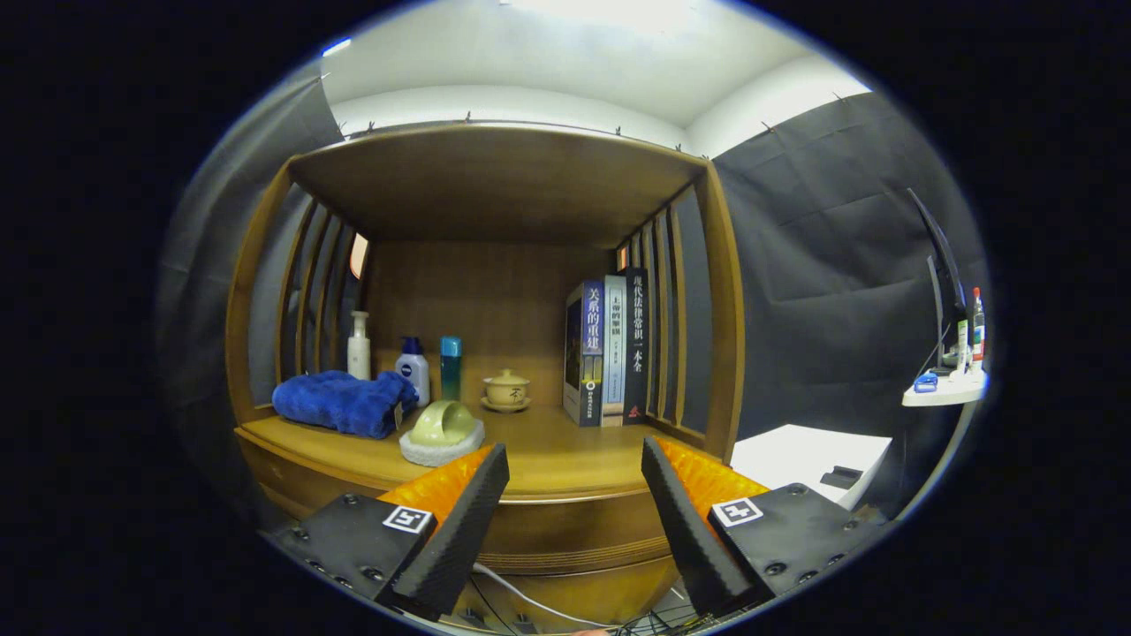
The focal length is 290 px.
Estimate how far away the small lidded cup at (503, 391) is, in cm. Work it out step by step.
True span ≈ 7.9 cm
Opposite edges: (482, 391), (527, 391)
Span in pixels = 527 - 482 = 45 px
Distance from the camera = focal length · true span / span in pixels = 290 · 7.9 / 45 = 50.9 cm
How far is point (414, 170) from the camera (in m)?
0.284
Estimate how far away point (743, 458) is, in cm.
49.1
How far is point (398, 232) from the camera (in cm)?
48.1
